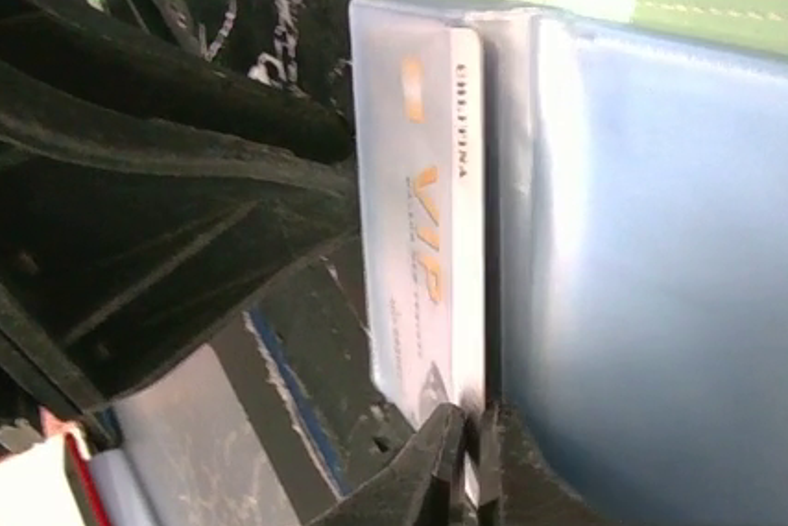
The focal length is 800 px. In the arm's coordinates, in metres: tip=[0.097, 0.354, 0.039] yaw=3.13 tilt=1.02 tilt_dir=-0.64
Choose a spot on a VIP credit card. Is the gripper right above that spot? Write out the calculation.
VIP credit card: at (417, 56)
Going straight down, the gripper lands at: (576, 382)
Error right in the picture ≈ -0.018 m
Error up in the picture ≈ 0.063 m
Picture right, in the arm's axes = (cos(yaw), sin(yaw)) = (cos(3.13), sin(3.13)) = (-1.000, 0.012)
Picture up, in the arm's axes = (-sin(yaw), cos(yaw)) = (-0.012, -1.000)
Move = error right × picture right + error up × picture up = -0.018 × (-1.000, 0.012) + 0.063 × (-0.012, -1.000) = (0.017, -0.063) m
Target = tip + move = (0.097, 0.354) + (0.017, -0.063) = (0.114, 0.291) m
Distance to move = √(0.017² + (-0.063)²) = 0.065 m
Lined up (within 0.02 m)? 0.065 ≥ 0.02, so no
